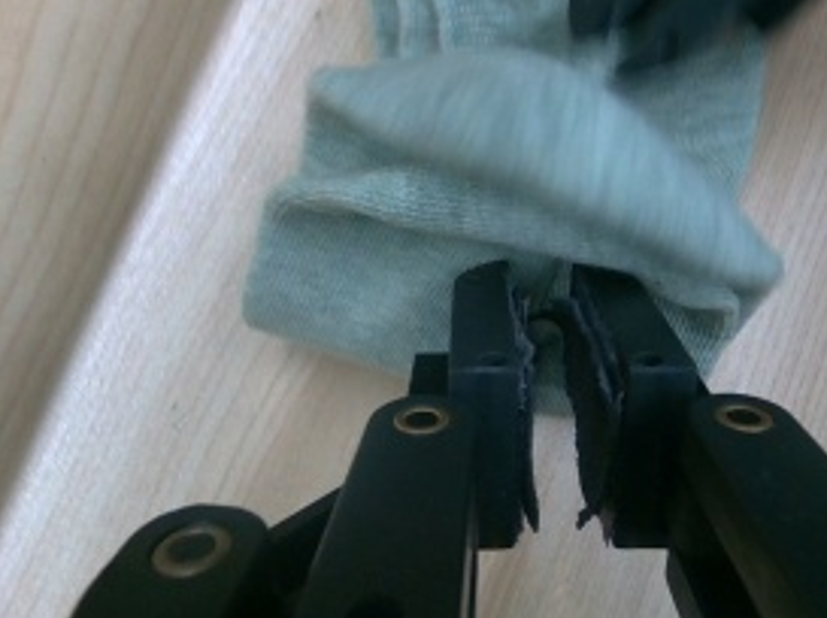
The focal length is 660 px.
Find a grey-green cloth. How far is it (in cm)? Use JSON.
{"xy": [492, 152], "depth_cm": 8.7}
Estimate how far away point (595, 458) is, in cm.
8.8
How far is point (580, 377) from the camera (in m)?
0.095
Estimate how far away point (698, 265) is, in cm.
8.8
